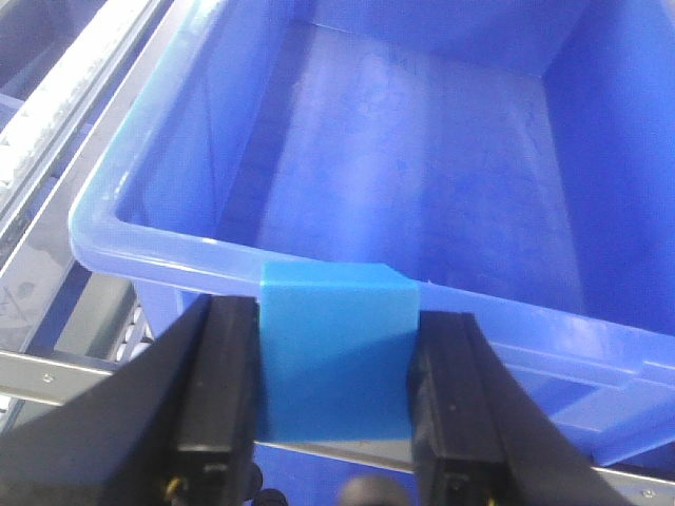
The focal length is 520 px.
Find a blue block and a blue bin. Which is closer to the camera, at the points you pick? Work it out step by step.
Blue block: at (339, 322), depth ≈ 10.4 cm
Blue bin: at (477, 147), depth ≈ 53.1 cm
Comparison: 10.4 < 53.1
Answer: blue block
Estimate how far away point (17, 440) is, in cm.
6.3
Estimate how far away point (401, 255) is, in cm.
43.2
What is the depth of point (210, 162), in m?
0.354
